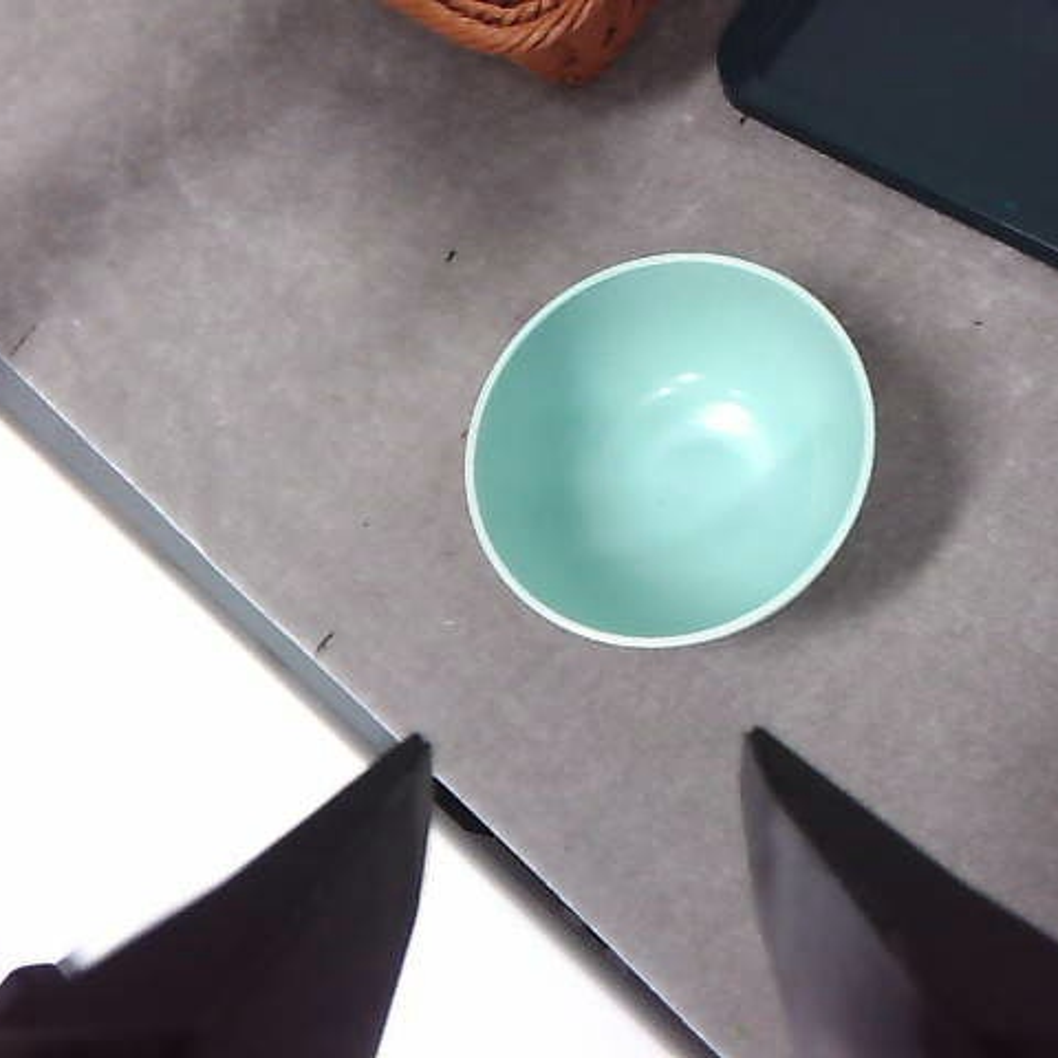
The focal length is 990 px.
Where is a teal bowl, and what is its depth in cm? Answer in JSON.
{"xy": [668, 439], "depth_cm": 34.0}
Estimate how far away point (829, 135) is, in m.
0.351
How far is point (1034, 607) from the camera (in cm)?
29.3
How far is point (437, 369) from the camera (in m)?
0.381
